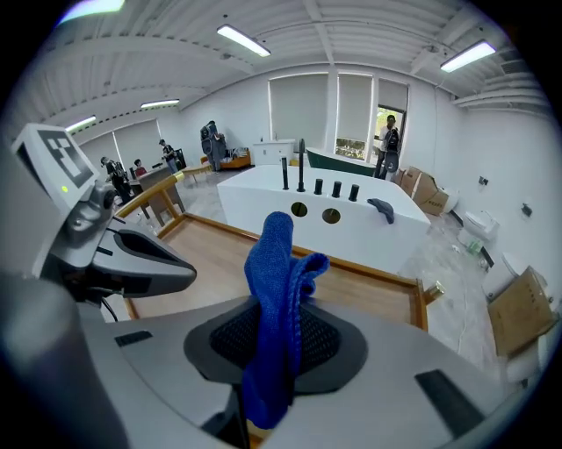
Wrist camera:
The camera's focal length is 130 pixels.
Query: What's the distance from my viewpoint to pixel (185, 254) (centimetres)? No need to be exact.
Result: That's 28 centimetres.
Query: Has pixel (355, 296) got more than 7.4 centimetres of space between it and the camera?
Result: yes
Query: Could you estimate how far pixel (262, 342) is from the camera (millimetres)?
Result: Roughly 84 millimetres.
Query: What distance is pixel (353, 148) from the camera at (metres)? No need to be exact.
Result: Pixel (353, 148) sits about 2.77 metres away.
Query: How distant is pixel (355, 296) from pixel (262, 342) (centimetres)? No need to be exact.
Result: Around 17 centimetres, point to point.
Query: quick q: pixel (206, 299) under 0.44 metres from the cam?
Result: yes
